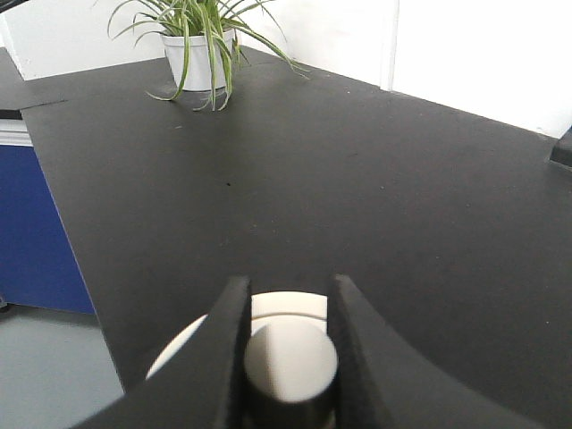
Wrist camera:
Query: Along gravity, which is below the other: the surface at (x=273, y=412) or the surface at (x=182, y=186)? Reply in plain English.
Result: The surface at (x=182, y=186) is lower.
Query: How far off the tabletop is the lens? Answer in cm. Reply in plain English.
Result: It's 30.7 cm up.
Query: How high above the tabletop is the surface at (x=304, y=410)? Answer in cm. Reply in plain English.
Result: Its height is 22.7 cm.
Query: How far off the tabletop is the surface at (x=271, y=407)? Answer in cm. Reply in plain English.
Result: It's 22.7 cm up.
